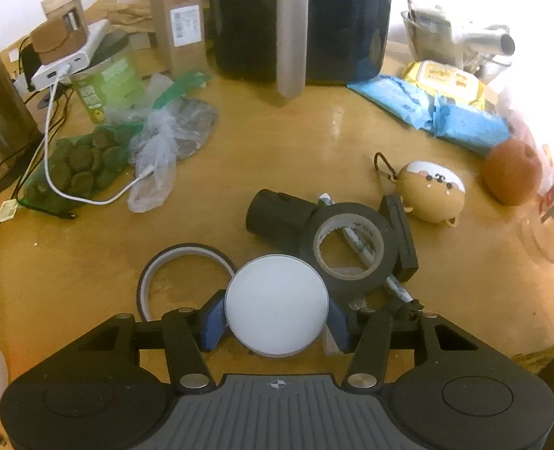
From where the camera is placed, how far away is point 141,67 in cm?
43.4

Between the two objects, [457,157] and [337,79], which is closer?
[457,157]

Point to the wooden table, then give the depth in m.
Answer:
[89,252], 0.233 m

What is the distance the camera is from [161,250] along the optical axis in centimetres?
22.5

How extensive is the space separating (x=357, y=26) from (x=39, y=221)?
1.520ft

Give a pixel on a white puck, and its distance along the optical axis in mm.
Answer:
(276, 305), 130 mm

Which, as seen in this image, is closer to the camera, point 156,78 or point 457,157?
point 457,157

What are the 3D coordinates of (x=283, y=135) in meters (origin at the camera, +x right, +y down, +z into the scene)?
(0.007, -0.101, 0.308)

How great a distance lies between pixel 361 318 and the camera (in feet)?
0.33

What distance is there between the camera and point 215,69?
0.40 m

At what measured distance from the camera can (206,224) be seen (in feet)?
0.81

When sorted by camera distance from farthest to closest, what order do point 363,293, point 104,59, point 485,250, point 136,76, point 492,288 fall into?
point 136,76, point 104,59, point 485,250, point 492,288, point 363,293

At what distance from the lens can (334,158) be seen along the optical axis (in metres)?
0.29

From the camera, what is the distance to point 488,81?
338 millimetres

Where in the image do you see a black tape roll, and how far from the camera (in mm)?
(350, 241), 224 mm

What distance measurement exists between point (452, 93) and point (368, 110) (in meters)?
0.14

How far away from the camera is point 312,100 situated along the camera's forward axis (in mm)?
347

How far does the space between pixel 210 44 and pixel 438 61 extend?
365 mm

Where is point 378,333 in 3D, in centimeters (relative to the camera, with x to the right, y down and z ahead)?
(3.3, 3.5, 8.2)

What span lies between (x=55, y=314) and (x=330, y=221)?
0.27m
